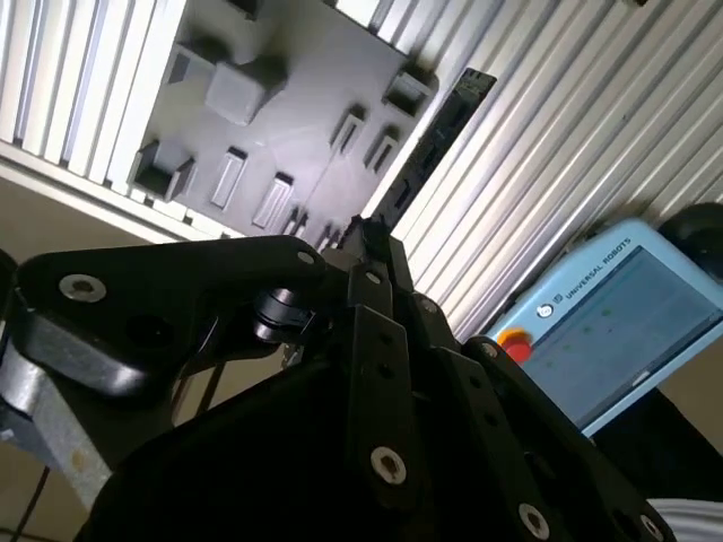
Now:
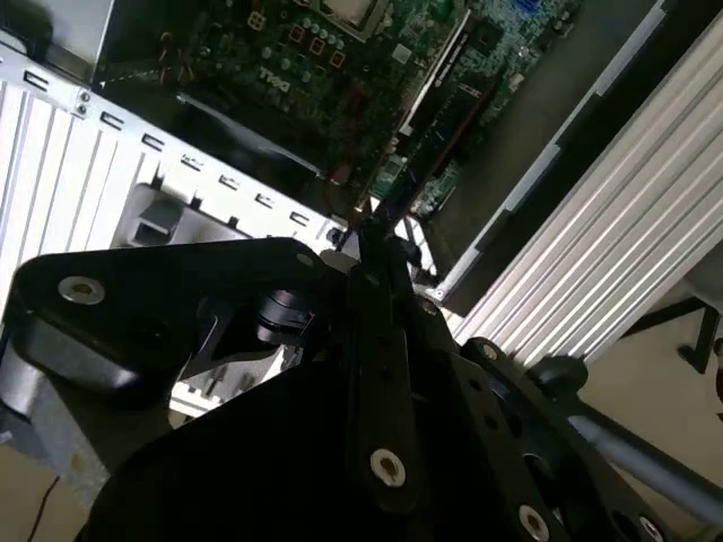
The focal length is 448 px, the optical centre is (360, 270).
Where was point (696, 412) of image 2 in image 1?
out of view
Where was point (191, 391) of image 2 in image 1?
hidden
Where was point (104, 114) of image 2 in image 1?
out of view
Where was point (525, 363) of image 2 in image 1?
[662, 212]
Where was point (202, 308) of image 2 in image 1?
on the gripper
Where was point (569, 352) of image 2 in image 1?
[717, 198]
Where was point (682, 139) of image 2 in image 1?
out of view
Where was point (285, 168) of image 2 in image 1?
out of view
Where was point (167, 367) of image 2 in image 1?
on the gripper
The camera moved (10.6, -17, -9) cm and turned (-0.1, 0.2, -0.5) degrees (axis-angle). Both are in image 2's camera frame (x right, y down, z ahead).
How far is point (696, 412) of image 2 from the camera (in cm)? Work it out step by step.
Match in image 1: out of view, so can't triangulate
Estimated depth ~ 182.6 cm
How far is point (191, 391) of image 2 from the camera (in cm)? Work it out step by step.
Match in image 1: hidden, so can't triangulate
Estimated depth ~ 55.5 cm
